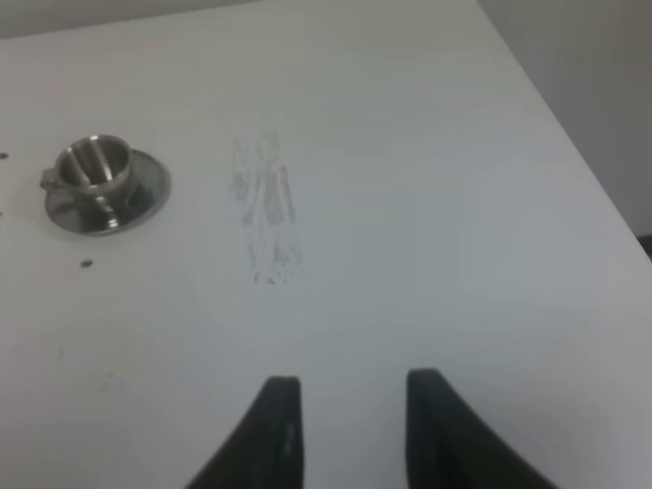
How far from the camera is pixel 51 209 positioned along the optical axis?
0.47m

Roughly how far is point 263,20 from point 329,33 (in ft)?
0.25

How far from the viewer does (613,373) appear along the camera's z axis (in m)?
0.38

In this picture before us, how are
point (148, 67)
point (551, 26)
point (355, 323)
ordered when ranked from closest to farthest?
1. point (355, 323)
2. point (148, 67)
3. point (551, 26)

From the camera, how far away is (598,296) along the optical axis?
1.357 ft

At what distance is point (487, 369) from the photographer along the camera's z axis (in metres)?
0.38

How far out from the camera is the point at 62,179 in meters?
0.46

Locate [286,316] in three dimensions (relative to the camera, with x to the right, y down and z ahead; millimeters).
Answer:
(-25, 45, 412)

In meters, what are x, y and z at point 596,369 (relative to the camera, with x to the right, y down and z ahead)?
(0.167, 0.074, 0.380)

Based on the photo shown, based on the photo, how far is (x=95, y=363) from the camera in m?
0.40

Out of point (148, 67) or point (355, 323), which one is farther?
point (148, 67)

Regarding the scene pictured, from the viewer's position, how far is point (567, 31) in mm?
744

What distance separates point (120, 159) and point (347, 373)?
24.2 cm

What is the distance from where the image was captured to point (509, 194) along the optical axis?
0.48m

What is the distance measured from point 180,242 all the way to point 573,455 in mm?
296

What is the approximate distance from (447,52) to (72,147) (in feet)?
1.17

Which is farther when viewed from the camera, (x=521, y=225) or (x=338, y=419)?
(x=521, y=225)

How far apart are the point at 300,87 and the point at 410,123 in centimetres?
11.4

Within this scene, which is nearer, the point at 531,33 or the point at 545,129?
the point at 545,129

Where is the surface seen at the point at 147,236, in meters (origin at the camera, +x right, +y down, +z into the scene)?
(-0.133, -0.009, 0.464)

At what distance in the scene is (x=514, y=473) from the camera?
0.08 metres

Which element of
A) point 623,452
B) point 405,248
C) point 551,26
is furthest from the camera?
point 551,26

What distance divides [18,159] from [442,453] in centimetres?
52.8
